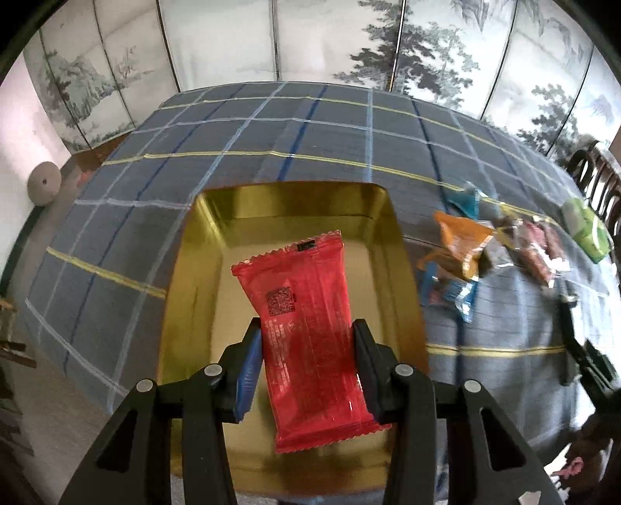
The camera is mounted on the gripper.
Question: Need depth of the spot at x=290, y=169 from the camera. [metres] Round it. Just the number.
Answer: 0.28

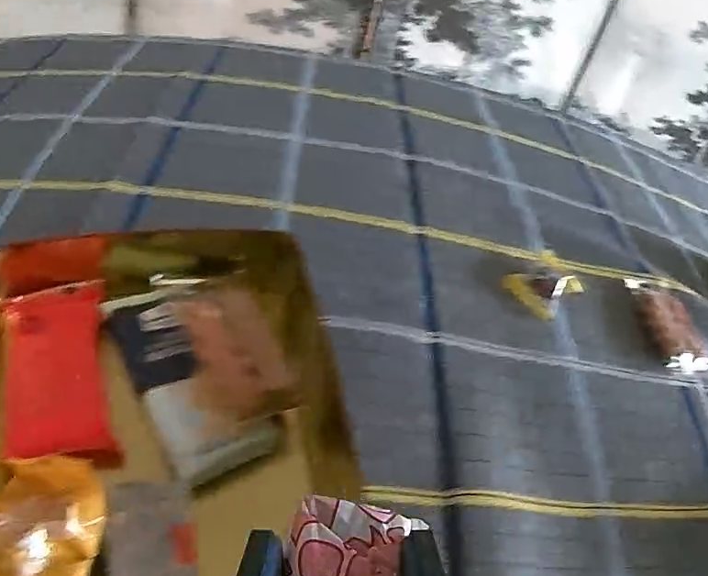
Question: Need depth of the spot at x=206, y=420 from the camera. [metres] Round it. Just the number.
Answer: 0.25

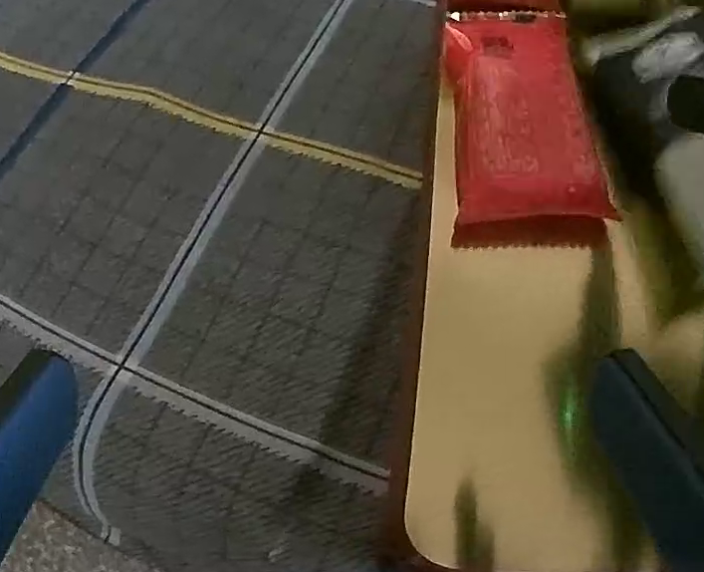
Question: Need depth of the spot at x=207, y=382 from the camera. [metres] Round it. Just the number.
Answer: 0.20

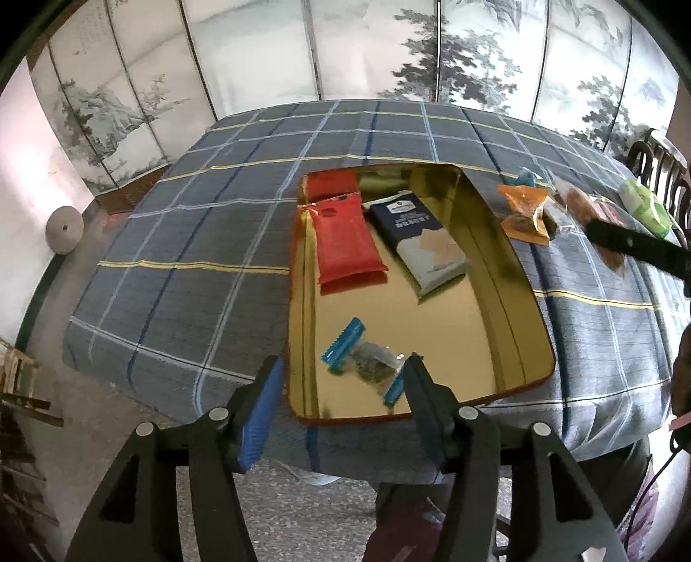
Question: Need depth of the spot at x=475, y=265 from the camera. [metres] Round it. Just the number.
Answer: 0.24

